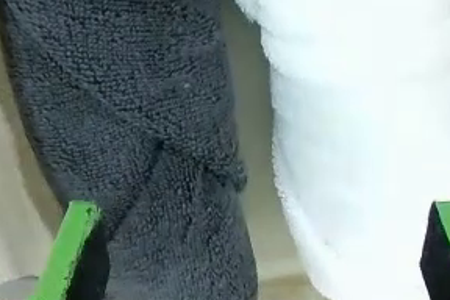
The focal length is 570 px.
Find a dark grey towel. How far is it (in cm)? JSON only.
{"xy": [116, 117], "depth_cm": 17.9}
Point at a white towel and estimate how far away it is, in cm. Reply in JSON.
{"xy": [358, 102], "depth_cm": 20.0}
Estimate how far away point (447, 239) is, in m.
0.119
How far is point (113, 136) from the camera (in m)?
0.181
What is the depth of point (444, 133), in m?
0.207
